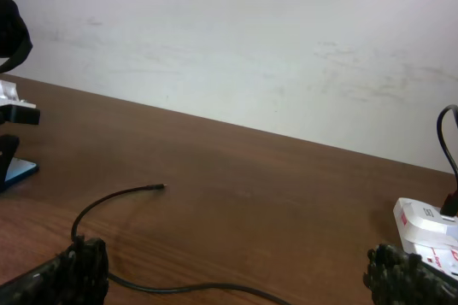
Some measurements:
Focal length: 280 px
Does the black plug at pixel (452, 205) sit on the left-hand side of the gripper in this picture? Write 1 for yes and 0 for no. 0
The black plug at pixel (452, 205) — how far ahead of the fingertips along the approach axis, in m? 0.204 m
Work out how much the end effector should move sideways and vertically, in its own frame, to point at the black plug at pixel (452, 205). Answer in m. 0.250 m to the right, 0.123 m down
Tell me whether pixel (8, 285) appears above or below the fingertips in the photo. below
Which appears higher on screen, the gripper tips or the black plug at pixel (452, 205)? the black plug at pixel (452, 205)
